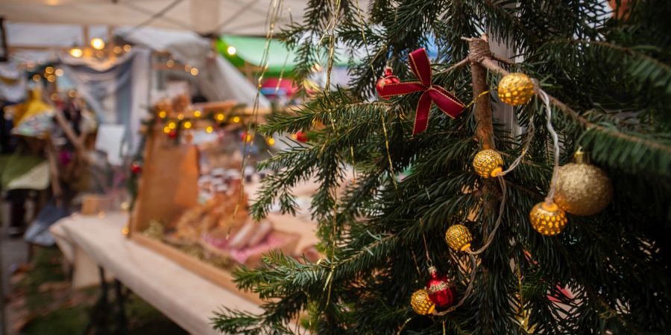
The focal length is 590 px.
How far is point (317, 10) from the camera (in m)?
0.800
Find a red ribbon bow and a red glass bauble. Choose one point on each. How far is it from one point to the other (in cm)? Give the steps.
Red ribbon bow: pixel (428, 92), depth ≈ 57.3 cm
Red glass bauble: pixel (440, 289), depth ≈ 59.3 cm
Difference across the image ≈ 19.6 cm
Depth difference = 59.3 − 57.3 = 2.0 cm
Straight-line distance = √(difference across the image² + depth difference²) = √(19.6² + 2.0²) = 19.7 cm
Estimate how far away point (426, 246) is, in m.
0.634
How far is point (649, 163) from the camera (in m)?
0.420
